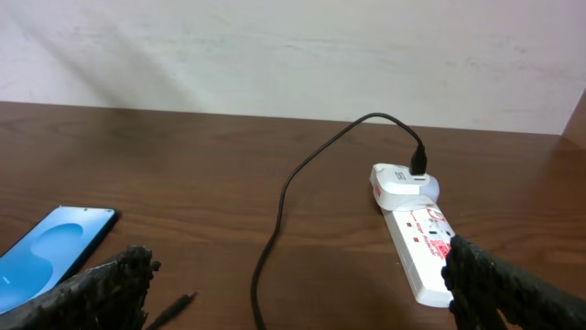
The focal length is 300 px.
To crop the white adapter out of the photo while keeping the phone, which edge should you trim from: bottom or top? top
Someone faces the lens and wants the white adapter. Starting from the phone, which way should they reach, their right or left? left
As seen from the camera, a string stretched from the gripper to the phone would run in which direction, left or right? left
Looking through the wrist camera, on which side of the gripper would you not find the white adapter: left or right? left
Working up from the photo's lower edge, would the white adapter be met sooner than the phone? no
